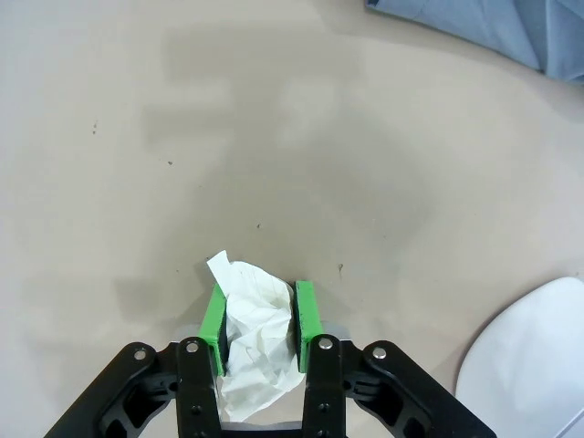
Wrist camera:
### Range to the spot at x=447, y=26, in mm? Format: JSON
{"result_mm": 103}

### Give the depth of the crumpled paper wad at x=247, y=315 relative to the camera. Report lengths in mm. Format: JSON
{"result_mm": 127}

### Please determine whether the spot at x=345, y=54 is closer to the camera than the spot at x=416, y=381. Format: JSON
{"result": false}

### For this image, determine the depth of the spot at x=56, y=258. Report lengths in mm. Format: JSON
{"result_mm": 135}

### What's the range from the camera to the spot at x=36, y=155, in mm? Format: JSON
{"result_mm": 116}

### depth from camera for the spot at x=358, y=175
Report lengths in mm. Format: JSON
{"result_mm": 137}

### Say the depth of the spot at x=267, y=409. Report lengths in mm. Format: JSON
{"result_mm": 182}

